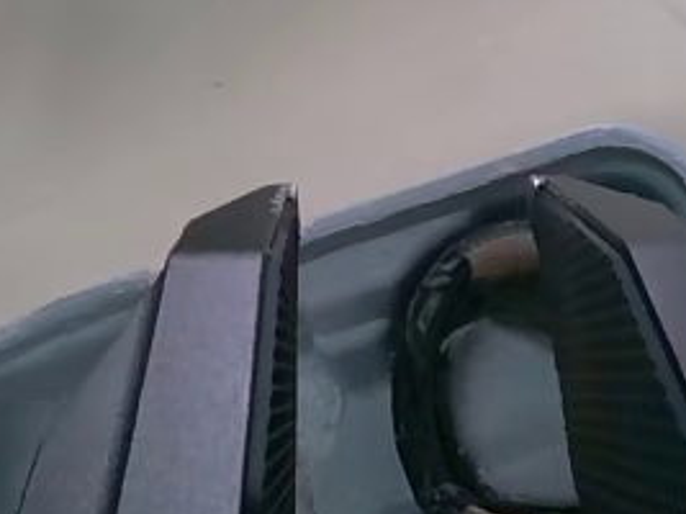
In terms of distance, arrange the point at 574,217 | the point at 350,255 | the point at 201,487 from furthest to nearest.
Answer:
1. the point at 350,255
2. the point at 574,217
3. the point at 201,487

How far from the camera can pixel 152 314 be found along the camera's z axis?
74 millimetres

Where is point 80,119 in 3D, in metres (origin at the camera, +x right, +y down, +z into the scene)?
(-0.052, -0.027, 0.196)

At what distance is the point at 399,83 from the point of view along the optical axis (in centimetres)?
18.3

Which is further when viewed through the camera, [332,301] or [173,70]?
[173,70]

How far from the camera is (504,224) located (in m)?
0.150

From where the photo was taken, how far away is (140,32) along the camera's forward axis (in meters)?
0.200

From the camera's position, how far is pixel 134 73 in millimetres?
197

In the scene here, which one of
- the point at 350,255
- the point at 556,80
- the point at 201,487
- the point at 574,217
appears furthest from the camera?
the point at 556,80

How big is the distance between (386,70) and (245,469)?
12.9 centimetres

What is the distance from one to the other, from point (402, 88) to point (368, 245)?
44 mm

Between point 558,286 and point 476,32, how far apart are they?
99mm

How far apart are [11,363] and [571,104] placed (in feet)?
0.331

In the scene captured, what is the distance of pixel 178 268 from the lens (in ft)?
0.255

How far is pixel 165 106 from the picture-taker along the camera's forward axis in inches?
7.60

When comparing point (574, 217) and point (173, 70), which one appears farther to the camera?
point (173, 70)

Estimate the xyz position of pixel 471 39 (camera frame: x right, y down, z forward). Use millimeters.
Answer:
(23, -40, 183)

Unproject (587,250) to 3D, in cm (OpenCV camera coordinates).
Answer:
(2.0, -0.1, 8.4)

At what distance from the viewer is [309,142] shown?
0.184m

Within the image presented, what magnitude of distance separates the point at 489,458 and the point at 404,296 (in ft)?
0.084

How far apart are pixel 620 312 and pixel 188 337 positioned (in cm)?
3.1

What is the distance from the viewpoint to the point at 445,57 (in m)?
0.183

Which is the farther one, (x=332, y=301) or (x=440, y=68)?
(x=440, y=68)
